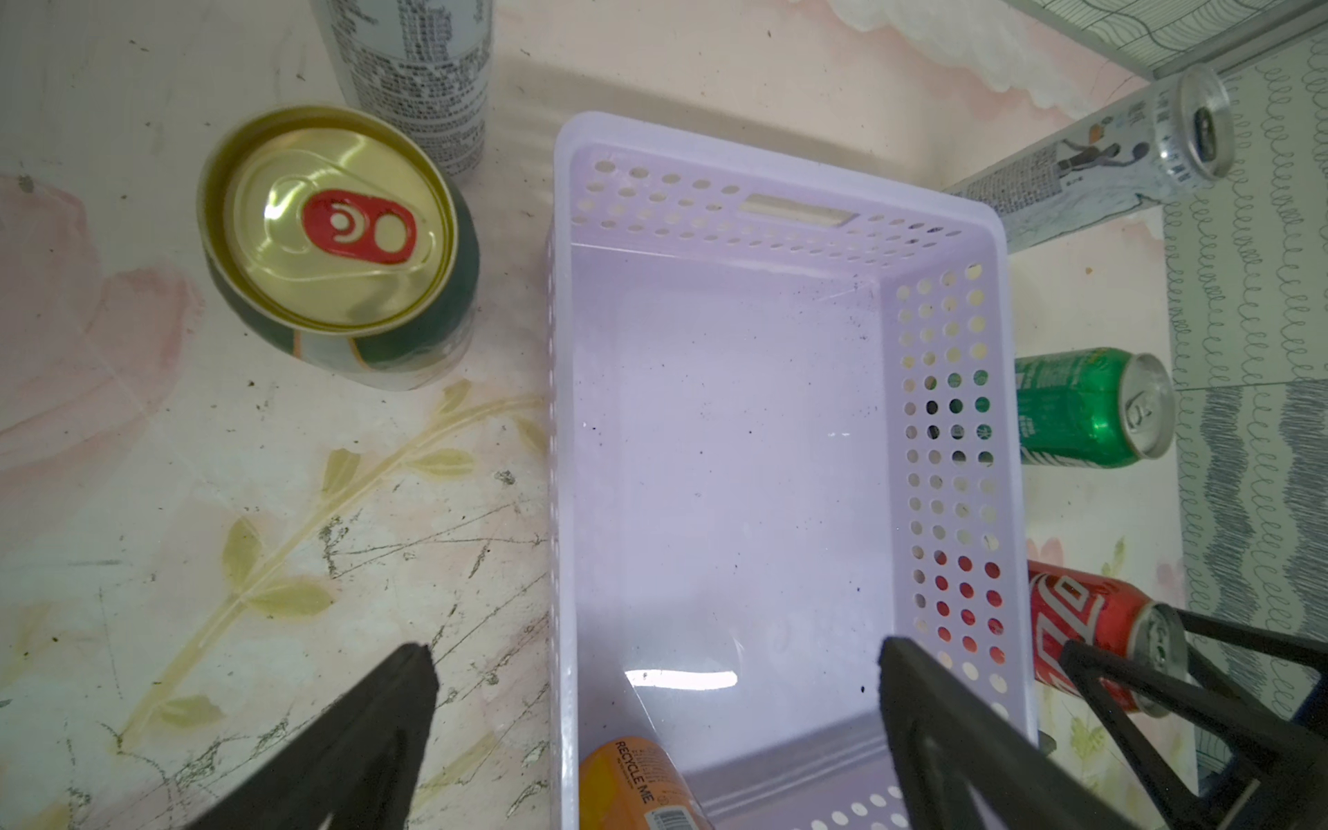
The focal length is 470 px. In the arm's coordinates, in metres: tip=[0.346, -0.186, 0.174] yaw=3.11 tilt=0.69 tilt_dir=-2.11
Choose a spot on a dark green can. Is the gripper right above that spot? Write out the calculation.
Dark green can: at (337, 238)
Spot straight below the gripper: (576, 584)
Gap right in the image ≈ -0.070 m
Gap up in the image ≈ 0.091 m
Image right, in the arm's axes = (cos(yaw), sin(yaw)) = (cos(3.11), sin(3.11)) = (-1.000, 0.032)
Image up, in the arm's axes = (-sin(yaw), cos(yaw)) = (-0.032, -1.000)
Move = gap right * image right + gap up * image up = -0.070 * (-1.000, 0.032) + 0.091 * (-0.032, -1.000) = (0.067, -0.093) m
Target = tip + move = (0.346, -0.186) + (0.067, -0.093) = (0.413, -0.279) m
Distance to move = sqrt(0.067^2 + (-0.093)^2) = 0.115 m
Lined up (within 0.02 m)? 0.115 >= 0.02, so no
